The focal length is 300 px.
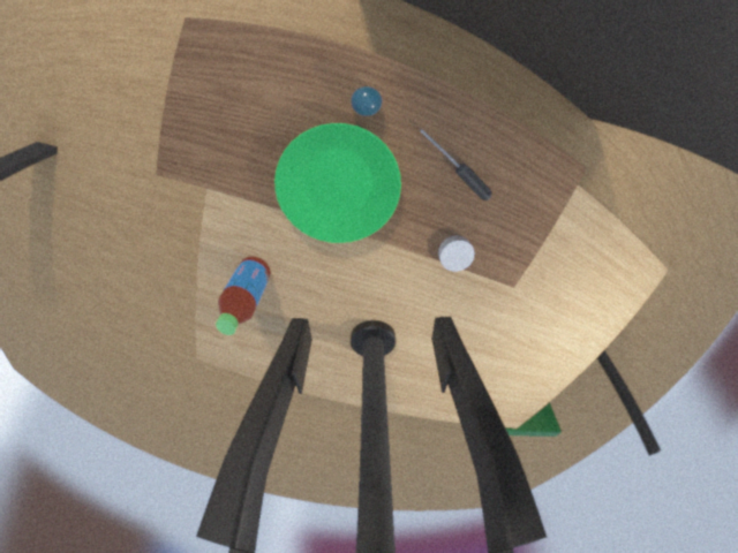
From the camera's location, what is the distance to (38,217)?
106.5cm

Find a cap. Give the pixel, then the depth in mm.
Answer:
[456,254], 472 mm

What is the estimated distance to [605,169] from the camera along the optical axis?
3.326 ft

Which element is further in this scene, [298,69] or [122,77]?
[122,77]

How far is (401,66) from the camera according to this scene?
33.2cm

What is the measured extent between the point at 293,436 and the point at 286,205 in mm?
2306

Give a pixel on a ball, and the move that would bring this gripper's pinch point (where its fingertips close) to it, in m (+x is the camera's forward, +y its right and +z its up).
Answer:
(366, 100), offset (0.163, -0.005, 0.241)

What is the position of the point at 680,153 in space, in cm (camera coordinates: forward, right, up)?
(90.2, 165.2, 65.0)

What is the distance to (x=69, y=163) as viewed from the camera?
93.1 centimetres

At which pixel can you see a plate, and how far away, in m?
[338, 183], 0.422 m

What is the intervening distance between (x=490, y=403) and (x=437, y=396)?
0.678m

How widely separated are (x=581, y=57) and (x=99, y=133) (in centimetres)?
180.5

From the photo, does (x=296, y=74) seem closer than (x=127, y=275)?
Yes

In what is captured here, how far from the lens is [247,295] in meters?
0.419

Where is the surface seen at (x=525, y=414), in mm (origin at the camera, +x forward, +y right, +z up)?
(814, 498, -439)

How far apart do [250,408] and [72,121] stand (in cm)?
174.4

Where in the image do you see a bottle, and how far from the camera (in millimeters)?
(242,294), 413 millimeters

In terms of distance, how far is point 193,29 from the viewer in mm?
280

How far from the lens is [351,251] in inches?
19.33

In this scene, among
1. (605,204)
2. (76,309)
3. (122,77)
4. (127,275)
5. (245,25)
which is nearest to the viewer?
(245,25)

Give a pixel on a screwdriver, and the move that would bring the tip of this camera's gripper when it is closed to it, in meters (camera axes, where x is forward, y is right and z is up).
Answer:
(466, 174), offset (0.234, 0.136, 0.172)

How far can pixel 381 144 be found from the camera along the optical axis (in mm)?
372
